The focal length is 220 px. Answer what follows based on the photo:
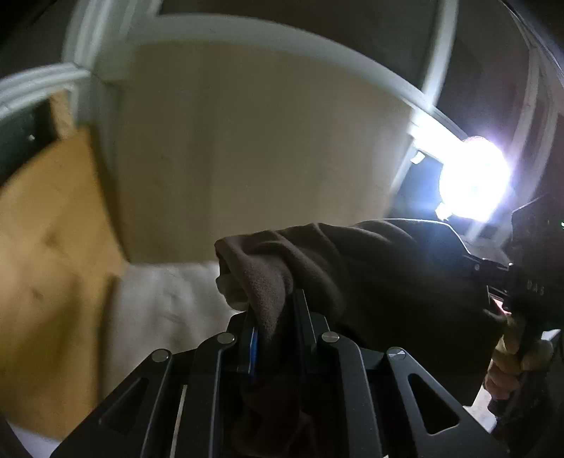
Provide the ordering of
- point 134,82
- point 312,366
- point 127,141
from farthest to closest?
point 127,141, point 134,82, point 312,366

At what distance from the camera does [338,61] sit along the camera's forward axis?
0.288 m

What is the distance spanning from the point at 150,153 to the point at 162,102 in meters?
0.100

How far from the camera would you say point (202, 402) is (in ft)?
0.153

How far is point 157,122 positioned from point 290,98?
0.796ft

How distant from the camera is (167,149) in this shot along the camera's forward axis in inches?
13.48

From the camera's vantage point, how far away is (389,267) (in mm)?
144

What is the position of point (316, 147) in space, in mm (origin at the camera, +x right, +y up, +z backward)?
(75, 170, -380)

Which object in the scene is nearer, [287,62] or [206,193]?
[287,62]

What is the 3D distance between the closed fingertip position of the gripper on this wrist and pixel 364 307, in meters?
0.064

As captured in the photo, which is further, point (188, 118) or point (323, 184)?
point (323, 184)

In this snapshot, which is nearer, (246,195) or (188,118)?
(188,118)

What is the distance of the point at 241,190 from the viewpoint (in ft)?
1.346

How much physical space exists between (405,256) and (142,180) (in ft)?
1.460

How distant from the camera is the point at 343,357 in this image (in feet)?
0.218

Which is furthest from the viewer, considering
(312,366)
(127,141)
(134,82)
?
(127,141)

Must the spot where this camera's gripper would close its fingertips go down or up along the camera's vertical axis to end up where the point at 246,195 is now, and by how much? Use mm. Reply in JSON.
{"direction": "up", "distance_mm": 117}

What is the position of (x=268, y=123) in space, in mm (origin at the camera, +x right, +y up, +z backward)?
(-15, 201, -345)

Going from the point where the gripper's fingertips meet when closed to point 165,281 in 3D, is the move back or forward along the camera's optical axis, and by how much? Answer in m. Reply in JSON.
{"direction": "forward", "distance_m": 0.176}

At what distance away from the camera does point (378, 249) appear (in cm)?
14.9

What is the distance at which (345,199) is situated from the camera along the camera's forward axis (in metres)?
0.450

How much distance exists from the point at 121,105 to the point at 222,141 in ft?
0.748

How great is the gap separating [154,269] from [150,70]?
35.5 cm

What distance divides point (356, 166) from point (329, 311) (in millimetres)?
367

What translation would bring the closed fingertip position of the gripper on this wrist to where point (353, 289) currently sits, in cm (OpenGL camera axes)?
(5.4, -0.1, -1.2)

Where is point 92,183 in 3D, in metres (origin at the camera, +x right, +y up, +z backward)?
(-0.306, 0.091, -0.257)

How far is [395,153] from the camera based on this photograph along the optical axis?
0.402 metres
